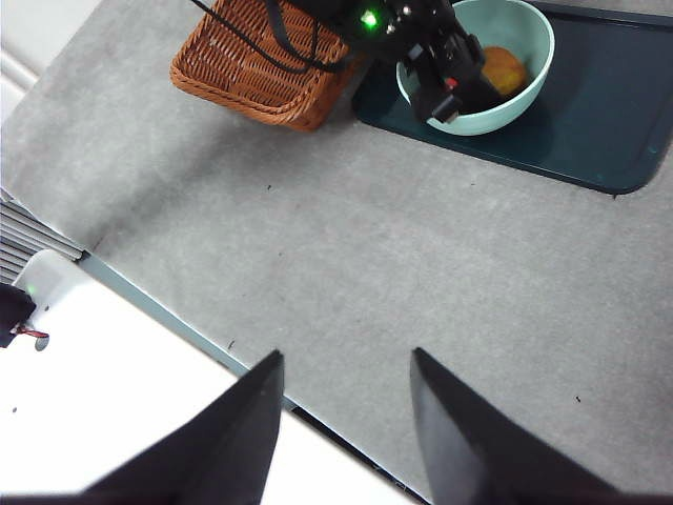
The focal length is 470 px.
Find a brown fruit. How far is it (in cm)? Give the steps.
Pixel: (506, 73)
Edge pixels: (489, 80), (517, 58)
Span in pixels = √((517 - 489)² + (80 - 58)²) = 36 px
Real span ≈ 2.9 cm
Distance = focal length × real span / span in pixels = 470 × 2.9 / 36 = 37.9 cm
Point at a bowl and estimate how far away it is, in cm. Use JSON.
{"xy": [512, 25], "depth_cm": 39.1}
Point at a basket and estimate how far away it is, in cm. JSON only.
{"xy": [216, 67], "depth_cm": 53.1}
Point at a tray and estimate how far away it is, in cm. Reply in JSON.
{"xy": [594, 132], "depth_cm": 37.2}
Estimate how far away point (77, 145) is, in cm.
61.1
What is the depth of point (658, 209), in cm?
33.6
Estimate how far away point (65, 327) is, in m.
0.49
